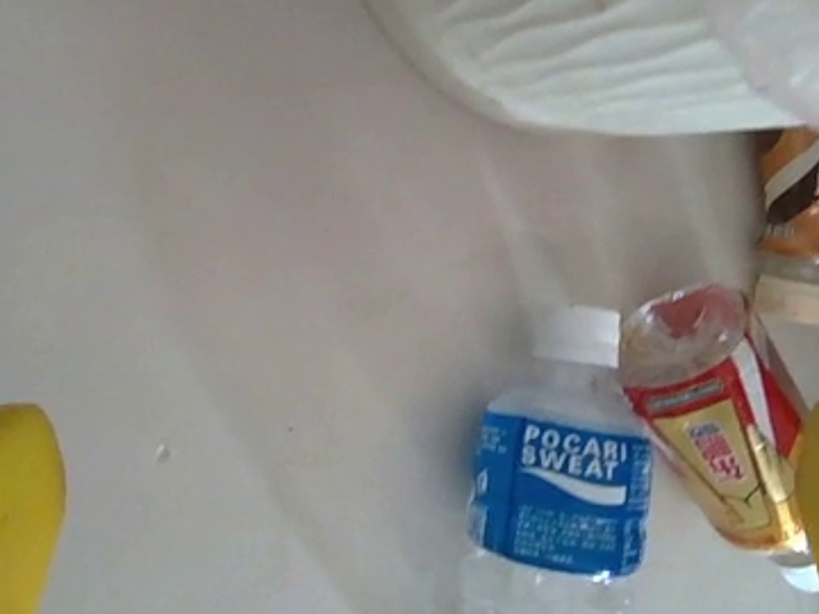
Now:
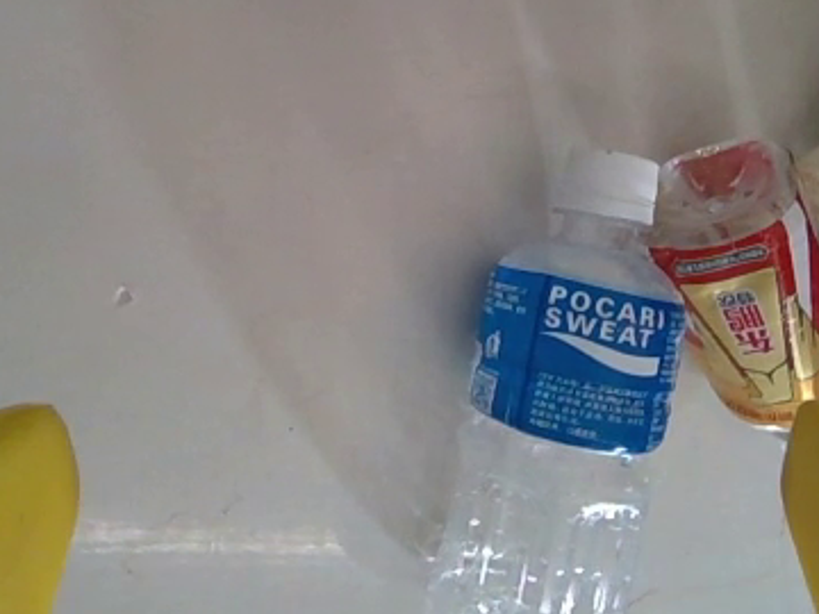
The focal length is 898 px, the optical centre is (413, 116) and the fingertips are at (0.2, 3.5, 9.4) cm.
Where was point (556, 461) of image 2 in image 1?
[542, 586]
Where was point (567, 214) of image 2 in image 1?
[545, 362]
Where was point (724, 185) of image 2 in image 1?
[688, 326]
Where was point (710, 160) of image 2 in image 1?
[676, 304]
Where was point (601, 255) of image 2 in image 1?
[576, 397]
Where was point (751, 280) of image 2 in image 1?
[713, 412]
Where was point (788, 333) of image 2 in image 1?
[755, 459]
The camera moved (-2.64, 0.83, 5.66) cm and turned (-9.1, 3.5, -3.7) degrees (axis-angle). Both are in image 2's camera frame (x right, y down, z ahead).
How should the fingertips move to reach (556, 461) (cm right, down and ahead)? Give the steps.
Match in image 1: (542, 586)
Lens distortion: small
Without the rotation = (542, 586) rotated by (9.1, -3.5, 3.7) degrees = (456, 420)
Disparity in x = 456 - 556 = -100 px
Pixels from centre = 456 - 413 = 43 px
Depth = (focal length × move right - pixels from centre × move ahead) / disparity = (898 × (-2.64) - 43 × 5.66) / (-100) = (-2370.72 - 243.38) / (-100) = -2614.1 / (-100) = 26.1 cm
Right of the camera = (x - centre x) × depth / focal length = (556 - 413) × 26.1 / 898 = 4.2 cm
Down from the camera = (y - centre y) × depth / focal length = (461 - 116) × 26.1 / 898 = 10.0 cm
From the fingertips = (right, down, depth) - fingertips = (4.2, 10.0, 26.1) - (0.2, 3.5, 9.4) = (4.0, 6.5, 16.7) cm
Between the fingers? no
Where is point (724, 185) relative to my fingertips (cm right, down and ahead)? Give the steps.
Match in image 1: (688, 326)
Lens distortion: small
Without the rotation = (688, 326) rotated by (9.1, -3.5, 3.7) degrees = (614, 192)
Disparity in x = 614 - 724 = -110 px
Pixels from centre = 614 - 413 = 201 px
Depth = (focal length × move right - pixels from centre × move ahead) / disparity = (898 × (-2.64) - 201 × 5.66) / (-110) = (-2370.72 - 1137.66) / (-110) = -3508.38 / (-110) = 31.9 cm
Right of the camera = (x - centre x) × depth / focal length = (724 - 413) × 31.9 / 898 = 11.0 cm
Down from the camera = (y - centre y) × depth / focal length = (185 - 116) × 31.9 / 898 = 2.5 cm
From the fingertips = (right, down, depth) - fingertips = (11.0, 2.5, 31.9) - (0.2, 3.5, 9.4) = (10.8, -1.0, 22.5) cm
Between the fingers? no
